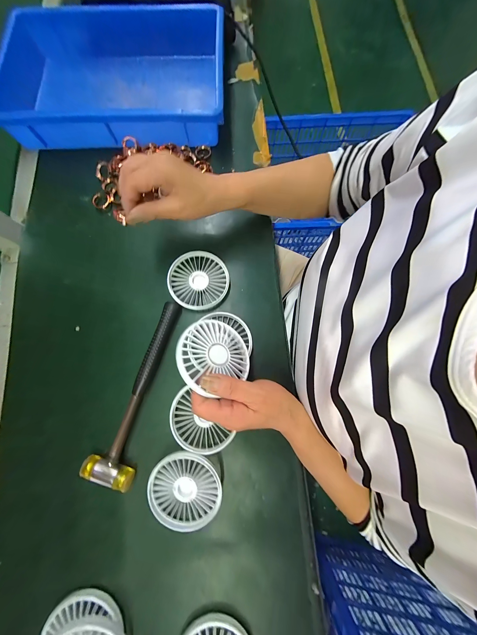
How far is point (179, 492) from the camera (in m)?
0.255
